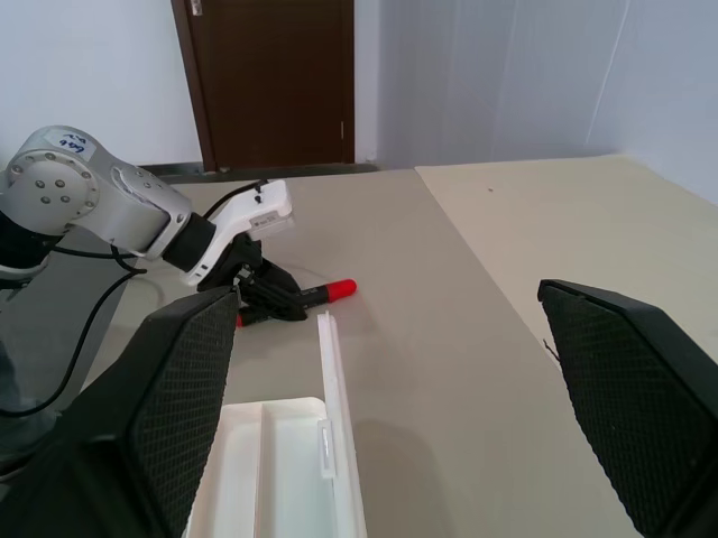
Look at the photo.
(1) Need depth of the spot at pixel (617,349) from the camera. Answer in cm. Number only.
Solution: 7.3
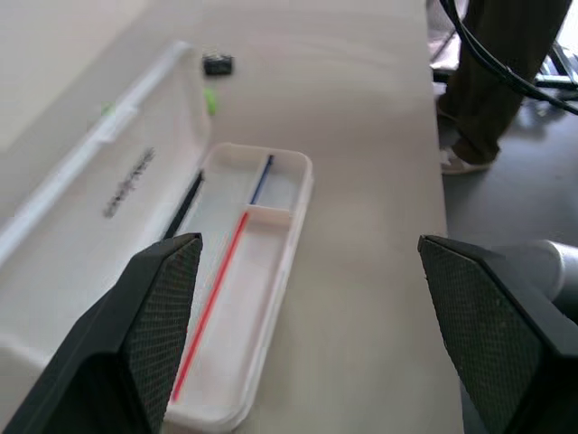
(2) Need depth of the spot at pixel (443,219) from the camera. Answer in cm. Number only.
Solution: 25.2
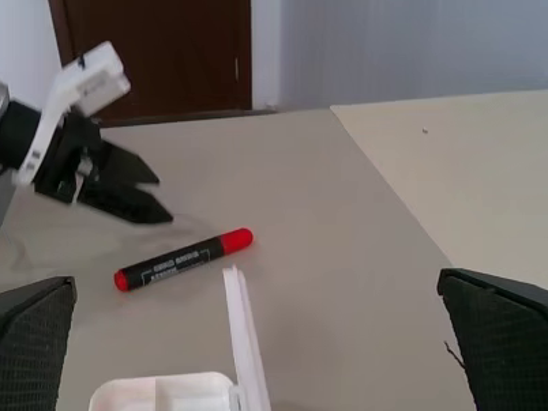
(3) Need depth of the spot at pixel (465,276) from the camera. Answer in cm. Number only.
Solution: 9.9
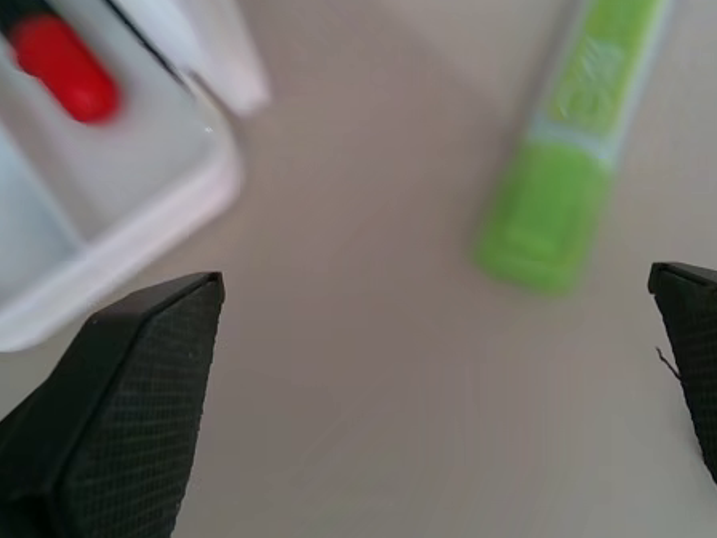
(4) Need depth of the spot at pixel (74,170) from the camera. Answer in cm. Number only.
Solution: 18.0
